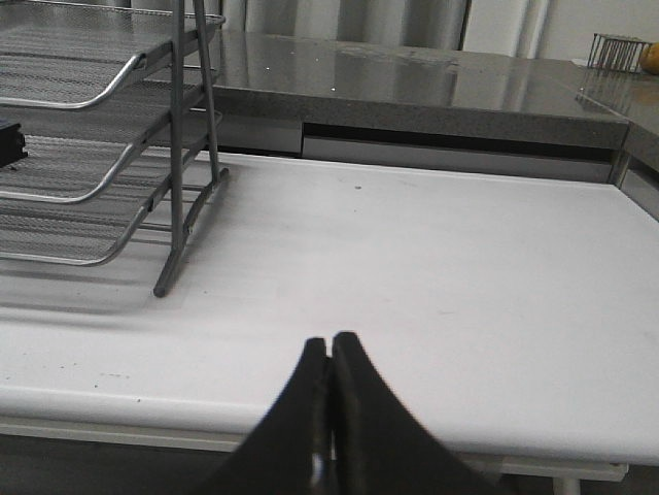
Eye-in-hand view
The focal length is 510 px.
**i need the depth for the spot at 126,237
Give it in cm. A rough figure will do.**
About 39 cm.

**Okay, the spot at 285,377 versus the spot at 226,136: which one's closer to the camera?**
The spot at 285,377.

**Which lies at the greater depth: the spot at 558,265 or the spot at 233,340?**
The spot at 558,265.

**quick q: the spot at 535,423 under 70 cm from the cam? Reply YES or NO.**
YES.

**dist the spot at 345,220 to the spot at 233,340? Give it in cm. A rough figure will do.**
About 24 cm.

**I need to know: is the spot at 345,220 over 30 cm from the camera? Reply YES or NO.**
YES.

